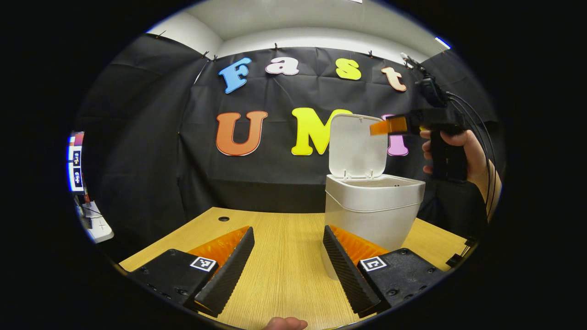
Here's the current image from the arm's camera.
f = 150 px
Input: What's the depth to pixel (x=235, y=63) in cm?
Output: 73.2
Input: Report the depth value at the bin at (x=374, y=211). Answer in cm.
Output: 20.5
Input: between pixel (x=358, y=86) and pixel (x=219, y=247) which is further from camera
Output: pixel (x=358, y=86)
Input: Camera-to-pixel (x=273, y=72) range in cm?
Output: 74.7
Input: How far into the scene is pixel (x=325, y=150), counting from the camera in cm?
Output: 73.8
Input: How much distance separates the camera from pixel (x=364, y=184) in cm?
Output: 37.3
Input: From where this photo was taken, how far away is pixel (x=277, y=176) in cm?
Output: 73.3
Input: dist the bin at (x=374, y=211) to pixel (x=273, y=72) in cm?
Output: 98.2
